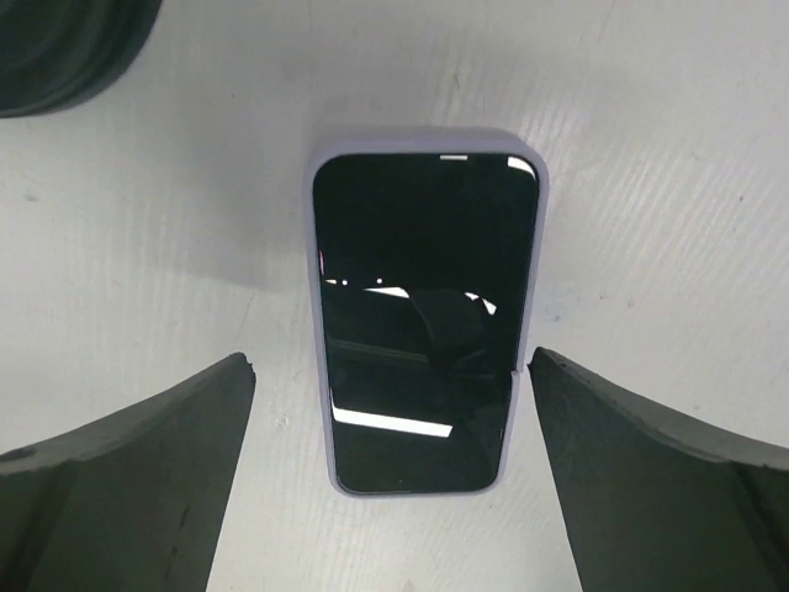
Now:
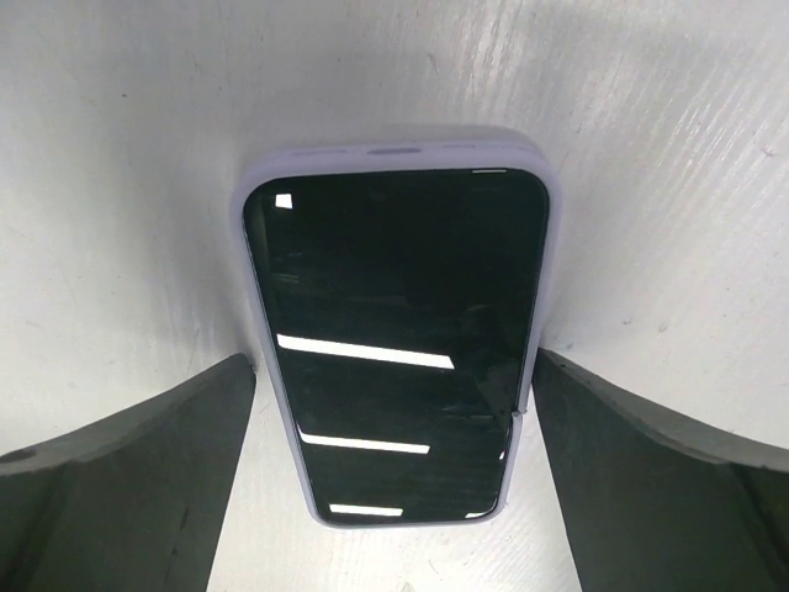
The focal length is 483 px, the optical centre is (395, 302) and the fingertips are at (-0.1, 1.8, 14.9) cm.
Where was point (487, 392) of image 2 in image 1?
[490, 354]
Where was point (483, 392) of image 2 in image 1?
[487, 354]
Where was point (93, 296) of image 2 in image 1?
[173, 259]
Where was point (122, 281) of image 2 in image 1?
[199, 246]
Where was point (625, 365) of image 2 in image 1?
[604, 337]
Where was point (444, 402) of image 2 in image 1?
[455, 361]
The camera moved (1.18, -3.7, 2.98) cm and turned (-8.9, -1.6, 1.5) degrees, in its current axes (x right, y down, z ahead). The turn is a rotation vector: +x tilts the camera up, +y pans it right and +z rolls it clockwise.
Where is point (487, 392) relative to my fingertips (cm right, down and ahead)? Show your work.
In image 1: (490, 354)
Lens distortion: small
Corrected for the turn = (490, 354) rotated by (8.9, 1.6, -1.5) degrees = (504, 276)
Shift in y = 276 - 392 = -116 px
Pixels from centre = 276 - 302 = -26 px
Depth = (focal length * move down - pixels from centre * move ahead) / shift = (483 * (-3.7) - (-26) * 2.98) / (-116) = (-1787.1 - (-77.48)) / (-116) = -1709.62 / (-116) = 14.7 cm
Right of the camera = (x - centre x) * depth / focal length = (487 - 395) * 14.7 / 483 = 2.8 cm
Down from the camera = (y - centre y) * depth / focal length = (392 - 302) * 14.7 / 483 = 2.7 cm
Offset = (right, down, depth) - fingertips = (2.8, 2.7, 14.7) - (-0.1, 1.8, 14.9) = (2.9, 0.9, -0.2) cm
Between the fingers? maybe
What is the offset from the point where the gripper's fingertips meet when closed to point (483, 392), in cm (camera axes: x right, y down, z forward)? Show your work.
In image 1: (487, 354)
Lens distortion: small
Corrected for the turn = (487, 354) rotated by (8.9, 1.6, -1.5) degrees = (501, 276)
Shift in y = 276 - 392 = -116 px
Pixels from centre = 276 - 302 = -26 px
Depth = (focal length * move down - pixels from centre * move ahead) / shift = (483 * (-3.7) - (-26) * 2.98) / (-116) = (-1787.1 - (-77.48)) / (-116) = -1709.62 / (-116) = 14.7 cm
Right of the camera = (x - centre x) * depth / focal length = (483 - 395) * 14.7 / 483 = 2.7 cm
Down from the camera = (y - centre y) * depth / focal length = (392 - 302) * 14.7 / 483 = 2.7 cm
Offset = (right, down, depth) - fingertips = (2.7, 2.7, 14.7) - (-0.1, 1.8, 14.9) = (2.8, 0.9, -0.2) cm
Between the fingers? maybe
